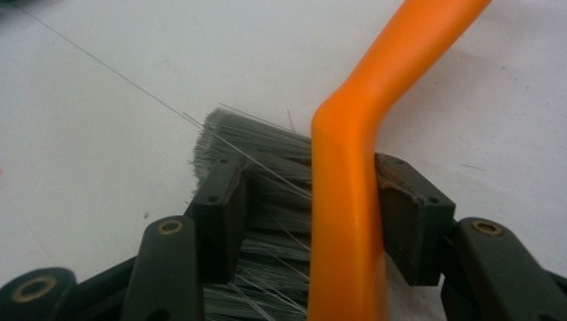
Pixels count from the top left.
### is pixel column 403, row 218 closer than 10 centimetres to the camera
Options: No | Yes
Yes

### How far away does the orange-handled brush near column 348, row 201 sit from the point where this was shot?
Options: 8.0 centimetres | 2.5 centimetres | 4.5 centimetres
8.0 centimetres

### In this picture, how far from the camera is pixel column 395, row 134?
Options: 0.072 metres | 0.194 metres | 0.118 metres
0.118 metres

